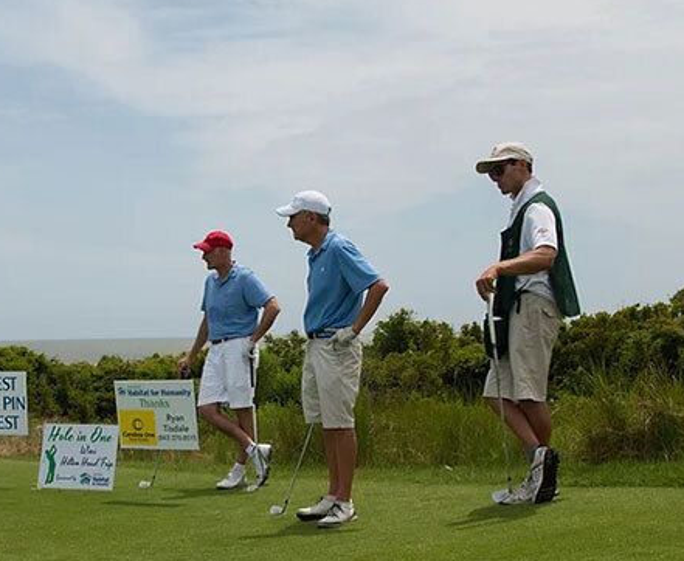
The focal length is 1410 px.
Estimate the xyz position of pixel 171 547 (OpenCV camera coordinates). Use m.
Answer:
(-0.97, 1.53, 7.98)

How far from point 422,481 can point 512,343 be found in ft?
9.87

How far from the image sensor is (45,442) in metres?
11.7

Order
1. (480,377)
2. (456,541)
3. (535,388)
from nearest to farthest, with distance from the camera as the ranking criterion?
(456,541)
(535,388)
(480,377)

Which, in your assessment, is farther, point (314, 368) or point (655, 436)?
point (655, 436)

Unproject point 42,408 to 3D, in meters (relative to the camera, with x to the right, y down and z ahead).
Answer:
(-4.64, 1.99, 21.57)

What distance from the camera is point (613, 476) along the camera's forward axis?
10.8m

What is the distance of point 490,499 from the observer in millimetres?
9126

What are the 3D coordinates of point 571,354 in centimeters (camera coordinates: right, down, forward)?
(260, 84, 1630)

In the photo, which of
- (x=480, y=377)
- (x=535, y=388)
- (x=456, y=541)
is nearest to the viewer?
(x=456, y=541)

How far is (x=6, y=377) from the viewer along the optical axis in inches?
529

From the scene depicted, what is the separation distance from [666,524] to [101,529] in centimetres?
366

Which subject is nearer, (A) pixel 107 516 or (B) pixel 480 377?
(A) pixel 107 516

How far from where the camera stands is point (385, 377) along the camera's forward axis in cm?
1781

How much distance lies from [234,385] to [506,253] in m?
3.99

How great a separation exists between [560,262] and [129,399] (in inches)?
220

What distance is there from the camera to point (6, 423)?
13474 mm

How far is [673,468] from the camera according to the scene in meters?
10.7

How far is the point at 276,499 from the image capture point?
10309mm

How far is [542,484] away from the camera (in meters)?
8.37

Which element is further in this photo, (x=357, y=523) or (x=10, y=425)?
(x=10, y=425)

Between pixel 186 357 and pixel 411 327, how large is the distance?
640 cm

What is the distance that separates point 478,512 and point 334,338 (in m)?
1.39
